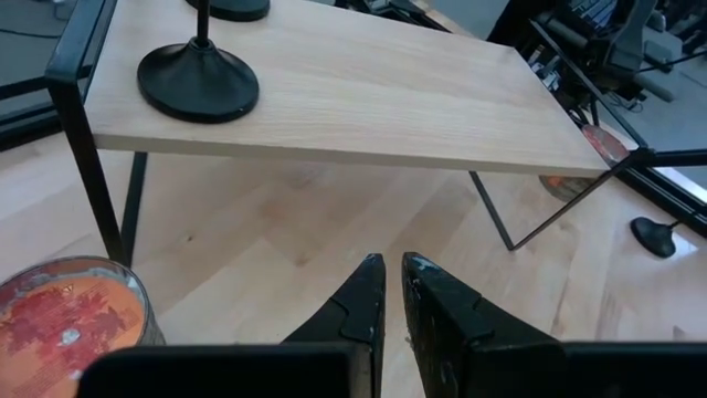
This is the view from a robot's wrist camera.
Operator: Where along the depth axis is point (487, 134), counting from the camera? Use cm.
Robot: Roughly 30.1 cm from the viewpoint.
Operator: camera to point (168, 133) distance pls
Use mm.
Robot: The camera is 196 mm from point (168, 133).
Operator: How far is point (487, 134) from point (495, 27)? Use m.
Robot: I get 0.809 m.
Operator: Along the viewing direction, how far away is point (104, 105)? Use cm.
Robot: Its depth is about 19.3 cm.
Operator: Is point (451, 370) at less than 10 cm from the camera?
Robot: Yes
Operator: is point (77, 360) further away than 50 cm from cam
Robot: No
